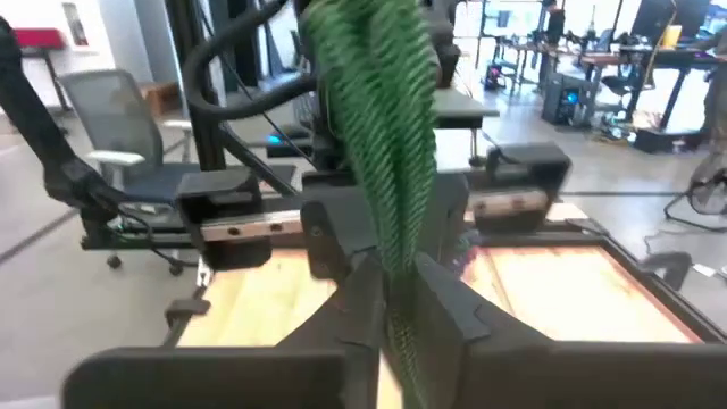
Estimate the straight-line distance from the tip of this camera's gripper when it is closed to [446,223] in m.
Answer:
0.058

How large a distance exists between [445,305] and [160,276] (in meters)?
2.249

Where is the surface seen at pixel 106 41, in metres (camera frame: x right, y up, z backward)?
(-3.297, 2.152, -4.716)

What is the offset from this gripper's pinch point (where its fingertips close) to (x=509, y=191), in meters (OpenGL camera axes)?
(0.065, 0.027, -0.077)

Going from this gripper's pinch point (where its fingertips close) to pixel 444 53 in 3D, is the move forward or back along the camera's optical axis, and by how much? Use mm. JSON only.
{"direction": "forward", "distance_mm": 42}

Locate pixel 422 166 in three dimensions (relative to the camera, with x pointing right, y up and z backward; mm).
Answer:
(15, 10, -92)

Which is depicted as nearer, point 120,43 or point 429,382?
point 429,382

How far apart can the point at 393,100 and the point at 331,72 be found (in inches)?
0.64

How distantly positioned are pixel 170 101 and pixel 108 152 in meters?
4.028

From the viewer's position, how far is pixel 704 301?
185.1 cm

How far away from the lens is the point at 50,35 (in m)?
4.583

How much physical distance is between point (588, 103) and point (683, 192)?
6.569 ft

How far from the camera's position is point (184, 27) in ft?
1.772

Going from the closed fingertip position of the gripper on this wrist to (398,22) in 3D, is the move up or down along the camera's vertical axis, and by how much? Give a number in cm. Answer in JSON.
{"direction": "up", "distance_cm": 6.1}

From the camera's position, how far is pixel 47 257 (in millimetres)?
2167

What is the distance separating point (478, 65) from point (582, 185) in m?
2.979

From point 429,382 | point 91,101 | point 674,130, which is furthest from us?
point 674,130

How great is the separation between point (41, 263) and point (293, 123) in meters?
1.979

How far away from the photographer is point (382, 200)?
9.4 cm

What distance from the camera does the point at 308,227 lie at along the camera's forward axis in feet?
0.540

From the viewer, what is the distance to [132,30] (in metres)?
4.959

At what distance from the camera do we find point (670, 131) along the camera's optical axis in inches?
150.57

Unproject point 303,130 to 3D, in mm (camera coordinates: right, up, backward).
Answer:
(-176, 240, -1138)

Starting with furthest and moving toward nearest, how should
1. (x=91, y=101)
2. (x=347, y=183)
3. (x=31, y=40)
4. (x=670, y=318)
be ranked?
1. (x=31, y=40)
2. (x=91, y=101)
3. (x=670, y=318)
4. (x=347, y=183)

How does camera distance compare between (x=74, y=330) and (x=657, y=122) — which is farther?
(x=657, y=122)

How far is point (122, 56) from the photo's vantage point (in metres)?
4.885

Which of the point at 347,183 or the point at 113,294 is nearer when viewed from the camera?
the point at 347,183
